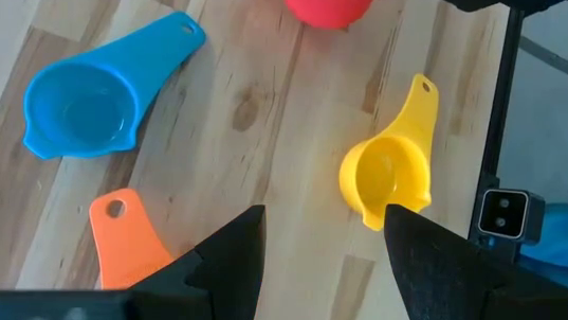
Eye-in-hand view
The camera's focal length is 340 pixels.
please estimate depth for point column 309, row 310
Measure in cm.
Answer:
~28.3 cm
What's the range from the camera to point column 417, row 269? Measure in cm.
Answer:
~8.3 cm
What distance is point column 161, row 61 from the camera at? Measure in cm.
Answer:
~23.7 cm
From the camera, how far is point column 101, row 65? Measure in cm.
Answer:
~22.0 cm
